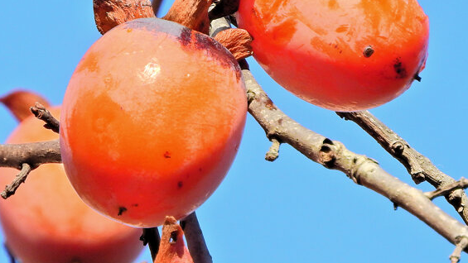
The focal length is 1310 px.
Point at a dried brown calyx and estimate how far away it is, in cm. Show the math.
Location: (176, 13)
Edges: (93, 0), (251, 37)
Span in the image = √((251 - 93)² + (37 - 0)²) = 162 px
Real span ≈ 5.1 cm
Distance = focal length · real span / span in the image = 1310 · 5.1 / 162 = 41.2 cm
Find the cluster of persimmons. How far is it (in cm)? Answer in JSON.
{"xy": [160, 174], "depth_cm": 36.2}
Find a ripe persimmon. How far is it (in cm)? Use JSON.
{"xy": [324, 19], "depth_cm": 40.6}
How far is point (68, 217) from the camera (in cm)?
53.7
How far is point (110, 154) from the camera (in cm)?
36.2
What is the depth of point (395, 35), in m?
0.406
